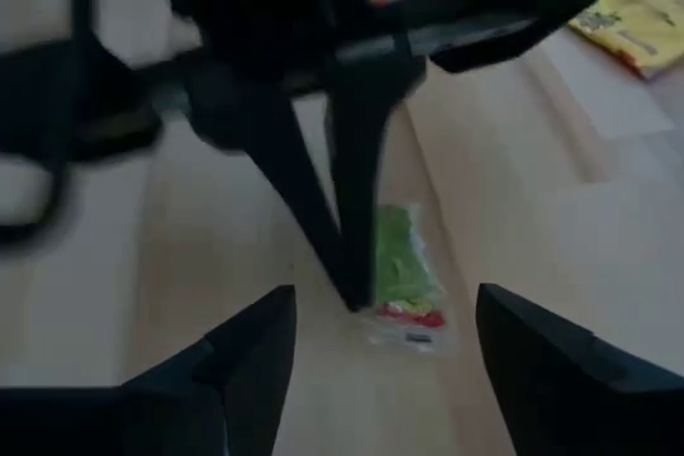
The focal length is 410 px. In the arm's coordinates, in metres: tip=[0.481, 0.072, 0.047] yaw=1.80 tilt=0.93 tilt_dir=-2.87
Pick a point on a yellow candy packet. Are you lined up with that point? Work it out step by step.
Yellow candy packet: pixel (651, 32)
Where the gripper would land if it went straight down: (374, 358)
Error right in the picture ≈ 0.171 m
Error up in the picture ≈ 0.189 m
Picture right, in the arm's axes = (cos(yaw), sin(yaw)) = (cos(1.80), sin(1.80)) = (-0.227, 0.974)
Picture up, in the arm's axes = (-sin(yaw), cos(yaw)) = (-0.974, -0.227)
Move = error right · picture right + error up · picture up = 0.171 · (-0.227, 0.974) + 0.189 · (-0.974, -0.227) = (-0.223, 0.124) m
New position = tip + move = (0.481, 0.072) + (-0.223, 0.124) = (0.258, 0.196) m
Length of the move = √((-0.223)² + 0.124²) = 0.255 m
Lined up (within 0.02 m)? 0.255 ≥ 0.02, so no
